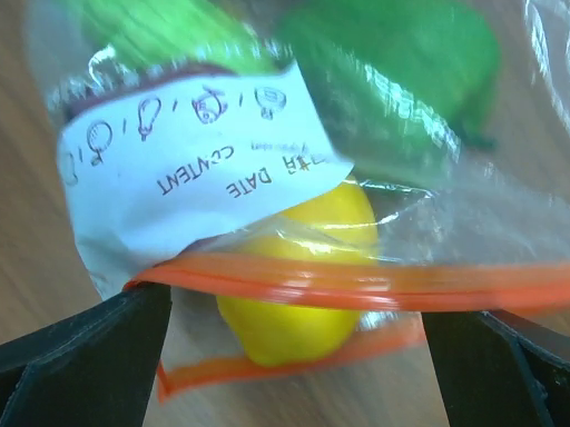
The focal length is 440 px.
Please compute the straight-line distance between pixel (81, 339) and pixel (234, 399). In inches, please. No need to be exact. 6in
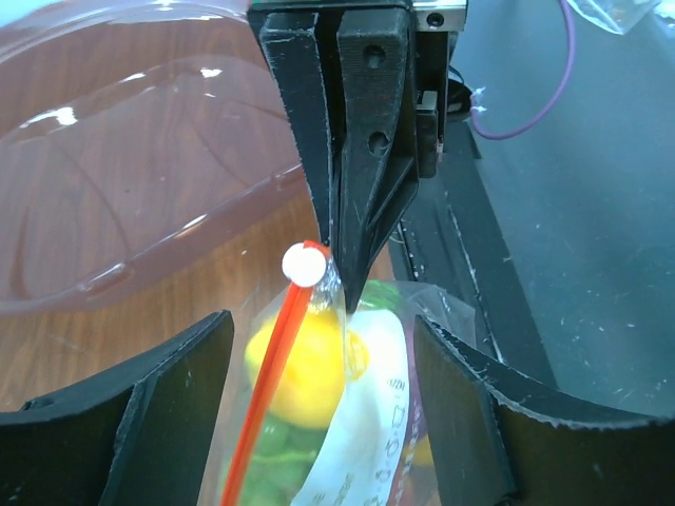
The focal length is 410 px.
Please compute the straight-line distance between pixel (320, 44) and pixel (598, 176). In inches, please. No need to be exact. 20in
